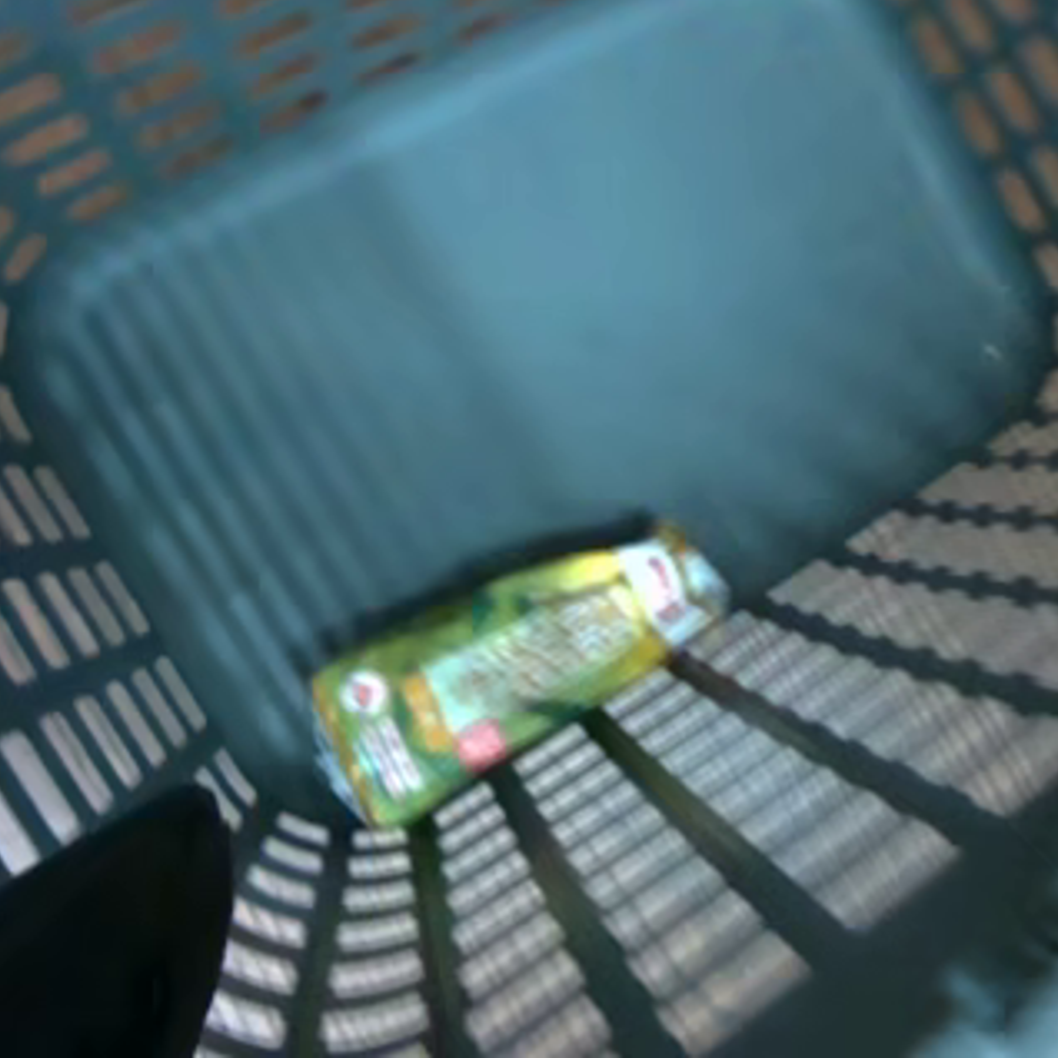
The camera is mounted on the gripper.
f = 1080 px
**Question:** What's the green packet at x=444, y=693's width?
**Answer:** Roughly 0.050 meters.

**Question:** What is the real-world size of the green packet at x=444, y=693 at its longest?
**Answer:** Roughly 0.136 meters.

**Question:** Tell me how far into the scene the green packet at x=444, y=693 sits, measured from the camera.
**Answer:** Roughly 0.336 meters.

